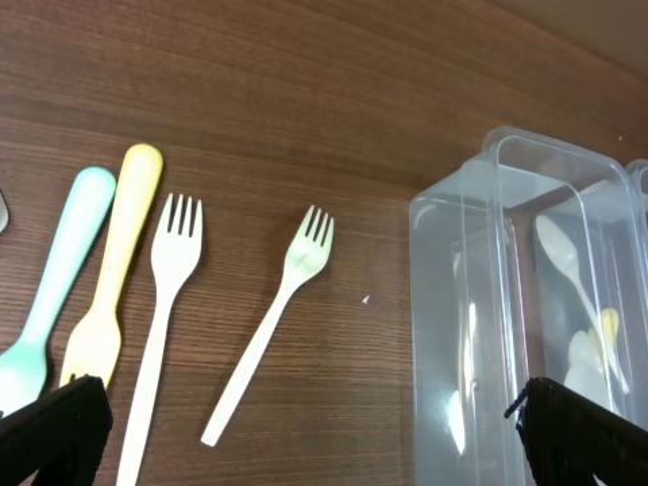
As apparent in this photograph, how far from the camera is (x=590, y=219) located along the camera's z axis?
13.18 inches

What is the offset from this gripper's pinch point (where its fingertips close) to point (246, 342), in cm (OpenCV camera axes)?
(-4.6, 2.7, 17.6)

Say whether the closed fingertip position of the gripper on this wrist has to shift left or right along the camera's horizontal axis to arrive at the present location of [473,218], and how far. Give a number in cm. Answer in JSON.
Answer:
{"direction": "right", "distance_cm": 9.5}

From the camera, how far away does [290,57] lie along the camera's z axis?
1.097 ft

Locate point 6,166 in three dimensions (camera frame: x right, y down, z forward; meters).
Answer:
(-0.177, -0.042, 0.239)

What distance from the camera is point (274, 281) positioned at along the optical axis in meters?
0.288

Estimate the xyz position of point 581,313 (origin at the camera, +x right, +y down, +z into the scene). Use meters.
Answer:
(0.211, 0.058, 0.360)

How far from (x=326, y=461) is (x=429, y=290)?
0.139 m

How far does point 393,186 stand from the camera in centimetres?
34.7

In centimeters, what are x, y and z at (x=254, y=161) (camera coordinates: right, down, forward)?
(-4.8, -5.6, 30.2)

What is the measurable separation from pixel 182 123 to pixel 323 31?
5.78 inches

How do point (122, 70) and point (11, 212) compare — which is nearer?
point (11, 212)

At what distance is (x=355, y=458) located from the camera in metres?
0.283

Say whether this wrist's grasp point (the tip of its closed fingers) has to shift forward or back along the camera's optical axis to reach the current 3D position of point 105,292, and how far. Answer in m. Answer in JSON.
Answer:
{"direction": "forward", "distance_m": 0.142}

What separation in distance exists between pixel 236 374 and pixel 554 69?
0.456 m

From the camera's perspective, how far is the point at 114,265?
24.1 centimetres

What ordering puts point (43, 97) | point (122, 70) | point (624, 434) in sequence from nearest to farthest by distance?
point (624, 434), point (43, 97), point (122, 70)

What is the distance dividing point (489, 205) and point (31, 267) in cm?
25.8

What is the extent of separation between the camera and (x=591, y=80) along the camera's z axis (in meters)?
0.502

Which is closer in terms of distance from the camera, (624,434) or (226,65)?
(624,434)

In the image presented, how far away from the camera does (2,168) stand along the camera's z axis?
23.8 centimetres

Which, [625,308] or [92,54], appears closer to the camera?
[92,54]

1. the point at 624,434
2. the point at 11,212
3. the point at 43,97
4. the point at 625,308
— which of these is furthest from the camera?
the point at 625,308

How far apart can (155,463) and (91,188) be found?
0.157m

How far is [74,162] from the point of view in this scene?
254 millimetres

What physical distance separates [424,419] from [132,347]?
0.662 ft

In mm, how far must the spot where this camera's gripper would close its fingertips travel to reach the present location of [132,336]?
184
